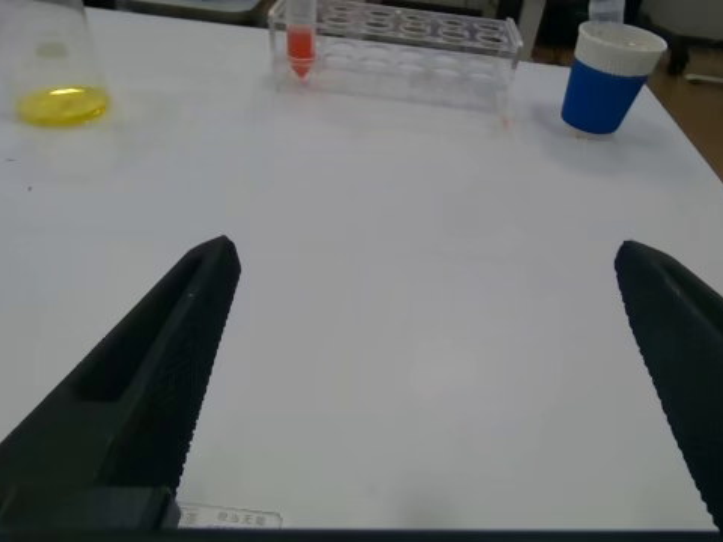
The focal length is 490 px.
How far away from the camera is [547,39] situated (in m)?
2.898

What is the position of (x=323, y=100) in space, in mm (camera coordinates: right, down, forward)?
(-38, -174, 502)

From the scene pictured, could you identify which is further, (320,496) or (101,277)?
(101,277)

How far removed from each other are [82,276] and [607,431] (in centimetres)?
31.6

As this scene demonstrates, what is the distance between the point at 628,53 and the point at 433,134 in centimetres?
18.1

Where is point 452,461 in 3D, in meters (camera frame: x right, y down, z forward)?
(0.044, 0.092, 0.233)

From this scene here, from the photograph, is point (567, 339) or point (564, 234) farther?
point (564, 234)

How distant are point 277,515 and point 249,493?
0.017 meters

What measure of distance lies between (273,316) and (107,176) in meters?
0.196

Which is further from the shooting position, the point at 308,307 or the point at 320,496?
the point at 308,307

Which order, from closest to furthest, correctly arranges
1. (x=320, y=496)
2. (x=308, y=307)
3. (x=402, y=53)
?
(x=320, y=496) → (x=308, y=307) → (x=402, y=53)

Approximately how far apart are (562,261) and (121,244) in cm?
30.3

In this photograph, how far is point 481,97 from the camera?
1.661 feet

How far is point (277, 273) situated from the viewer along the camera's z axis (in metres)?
0.319

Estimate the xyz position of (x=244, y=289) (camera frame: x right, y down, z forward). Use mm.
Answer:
(-72, 12, 307)

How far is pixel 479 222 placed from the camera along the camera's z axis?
1.217 feet

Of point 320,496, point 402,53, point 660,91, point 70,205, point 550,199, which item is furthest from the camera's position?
point 660,91

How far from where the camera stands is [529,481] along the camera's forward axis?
0.748 ft

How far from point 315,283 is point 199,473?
0.131 metres

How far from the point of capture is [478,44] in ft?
1.578

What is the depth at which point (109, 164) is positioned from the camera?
0.395 meters

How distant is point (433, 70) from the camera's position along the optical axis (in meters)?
0.513

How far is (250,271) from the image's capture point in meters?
0.319
